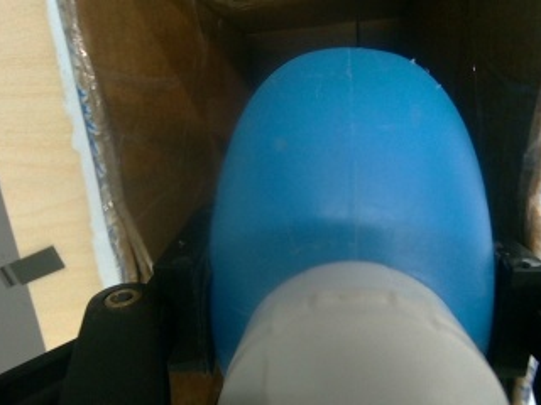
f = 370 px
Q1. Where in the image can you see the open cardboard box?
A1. [156, 127]

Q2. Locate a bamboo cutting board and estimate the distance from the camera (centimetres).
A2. I can't spot any bamboo cutting board.

